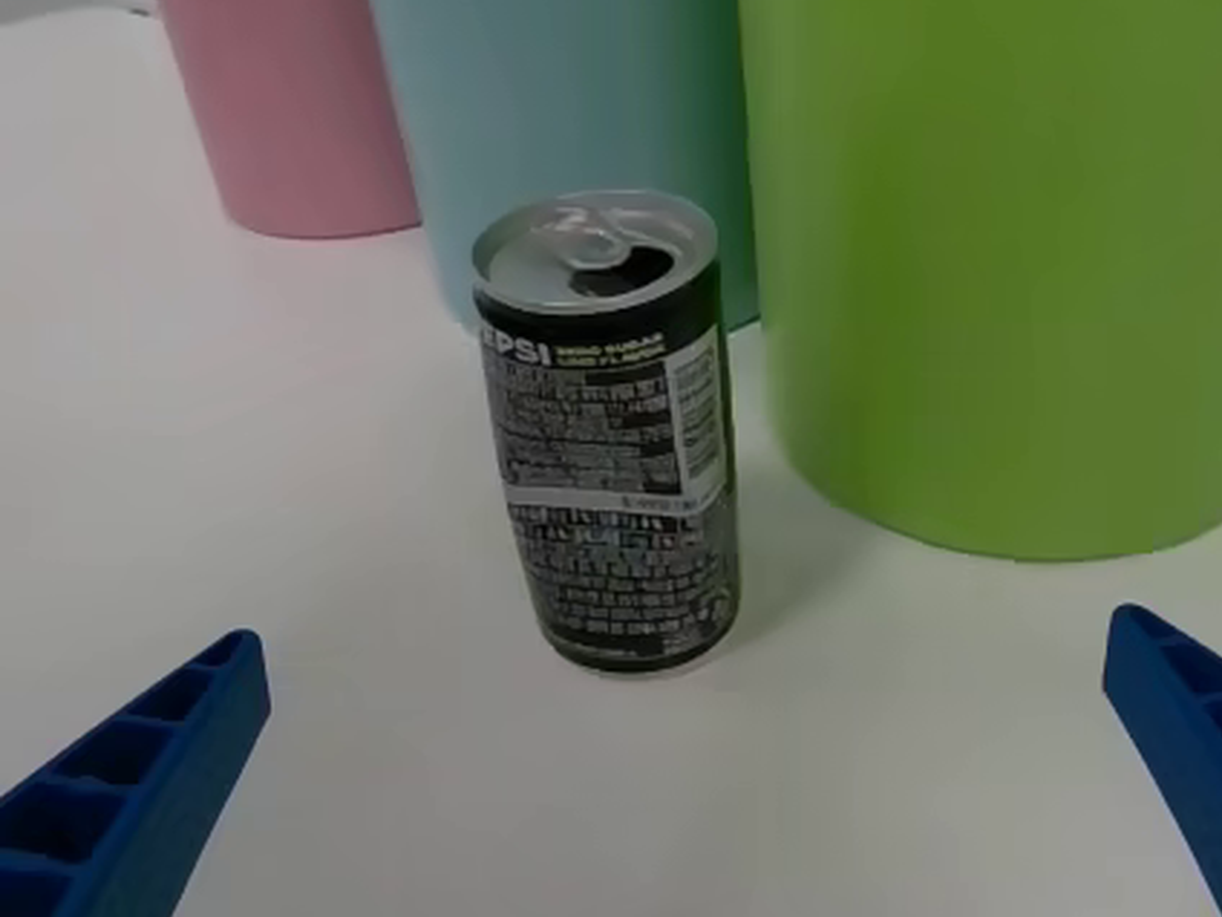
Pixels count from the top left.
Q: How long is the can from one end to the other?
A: 11.1 cm
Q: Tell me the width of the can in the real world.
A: 5.0 cm
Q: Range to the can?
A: 22.5 cm
